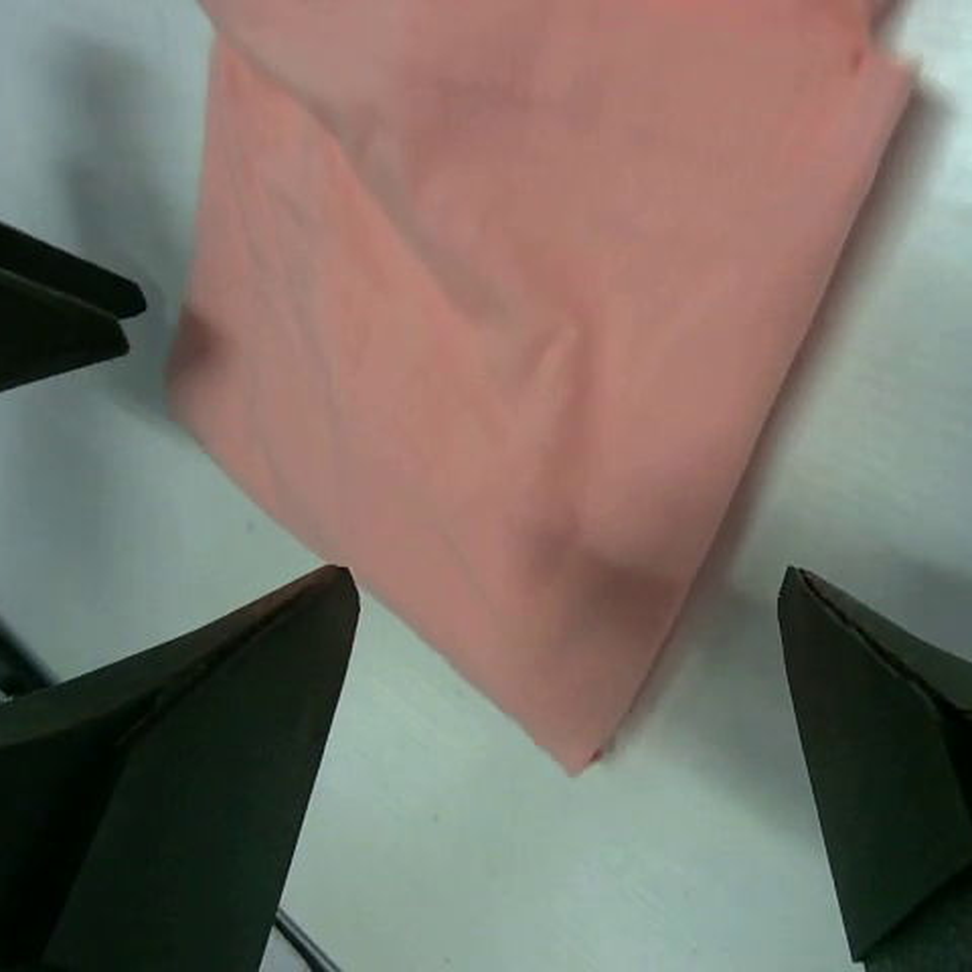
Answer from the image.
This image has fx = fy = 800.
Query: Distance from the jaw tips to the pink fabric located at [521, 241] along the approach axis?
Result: Approximately 99 mm
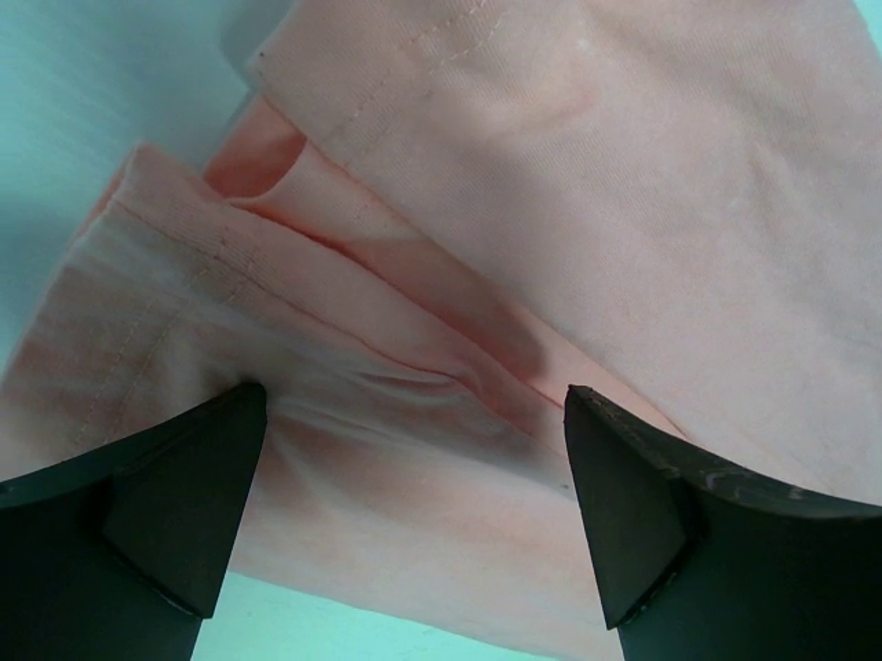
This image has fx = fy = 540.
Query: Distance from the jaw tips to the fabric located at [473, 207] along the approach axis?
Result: Approximately 29 mm
